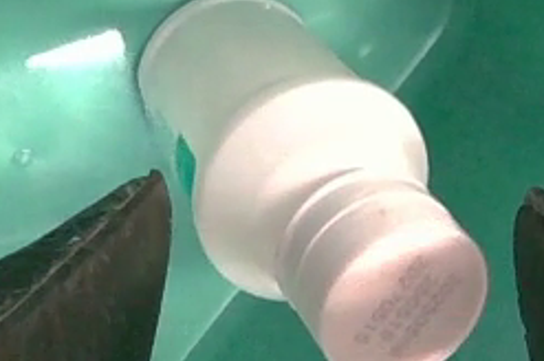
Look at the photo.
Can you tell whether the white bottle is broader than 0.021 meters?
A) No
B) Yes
B)
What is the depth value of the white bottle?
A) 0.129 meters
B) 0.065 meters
A)
